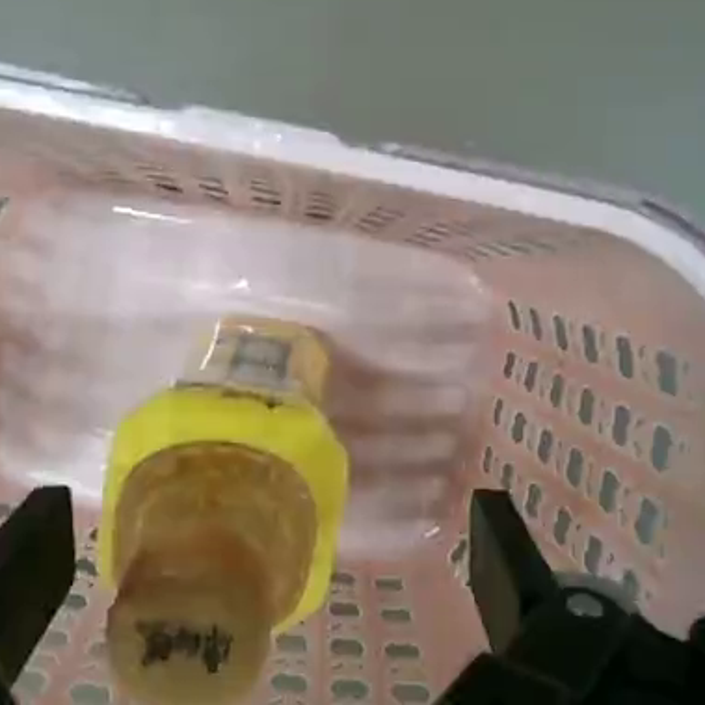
Query: Looking at this photo, what's the depth of the slim yellow plastic bottle near (226, 486)? I need it in mm.
Result: 157 mm
Query: what's the in-plane offset to the slim yellow plastic bottle near (226, 486) from the tool tip's line
I need it in mm.
Result: Left by 11 mm, then up by 3 mm
